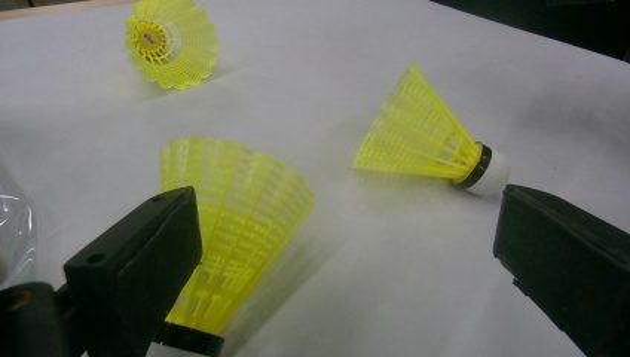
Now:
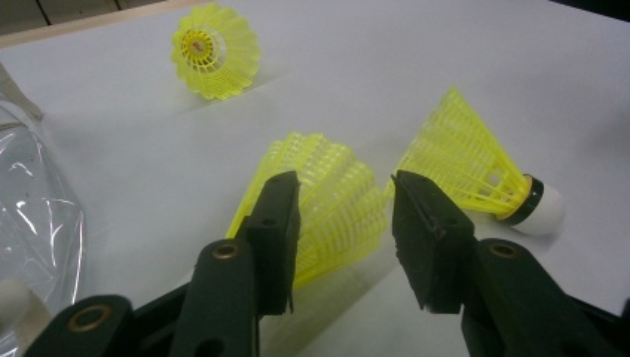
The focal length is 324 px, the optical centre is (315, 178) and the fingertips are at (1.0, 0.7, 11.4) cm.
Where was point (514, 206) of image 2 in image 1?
[469, 168]
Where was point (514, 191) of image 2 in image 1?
[469, 155]
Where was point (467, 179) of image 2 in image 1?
[429, 144]
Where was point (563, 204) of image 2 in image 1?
[508, 166]
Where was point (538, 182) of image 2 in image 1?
[487, 148]
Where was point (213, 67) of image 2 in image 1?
[167, 59]
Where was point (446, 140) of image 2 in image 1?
[411, 108]
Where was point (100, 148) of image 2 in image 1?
[48, 139]
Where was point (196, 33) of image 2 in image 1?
[148, 24]
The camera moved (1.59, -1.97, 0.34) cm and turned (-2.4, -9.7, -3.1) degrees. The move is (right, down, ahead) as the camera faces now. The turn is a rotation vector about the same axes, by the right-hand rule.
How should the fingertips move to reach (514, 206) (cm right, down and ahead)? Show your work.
Match in image 1: (469, 168)
Lens distortion: small
Corrected for the turn = (469, 168) rotated by (2.4, 9.7, 3.1) degrees = (544, 163)
Parallax in y = 163 - 206 = -43 px
Pixels from centre = 163 - 178 = -15 px
Depth = (focal length · move down - pixels from centre · move ahead) / parallax = (324 · (-1.97) - (-15) · 0.34) / (-43) = (-638.28 - (-5.1)) / (-43) = -633.18 / (-43) = 14.7 cm
Right of the camera ≈ 9.2 cm
Down from the camera ≈ 1.2 cm
Offset = (right, down, depth) - fingertips = (9.2, 1.2, 14.7) - (1.0, 0.7, 11.4) = (8.2, 0.5, 3.3) cm
Between the fingers? no
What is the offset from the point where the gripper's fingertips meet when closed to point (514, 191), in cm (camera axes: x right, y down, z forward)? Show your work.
Match in image 1: (469, 155)
Lens distortion: small
Corrected for the turn = (469, 155) rotated by (2.4, 9.7, 3.1) degrees = (545, 149)
Parallax in y = 149 - 191 = -42 px
Pixels from centre = 149 - 178 = -29 px
Depth = (focal length · move down - pixels from centre · move ahead) / parallax = (324 · (-1.97) - (-29) · 0.34) / (-42) = (-638.28 - (-9.86)) / (-42) = -628.42 / (-42) = 15.0 cm
Right of the camera = (x - centre x) · depth / focal length = (514 - 315) · 15.0 / 324 = 9.2 cm
Down from the camera = (y - centre y) · depth / focal length = (191 - 178) · 15.0 / 324 = 0.6 cm
Offset = (right, down, depth) - fingertips = (9.2, 0.6, 15.0) - (1.0, 0.7, 11.4) = (8.2, -0.1, 3.6) cm
Between the fingers? no
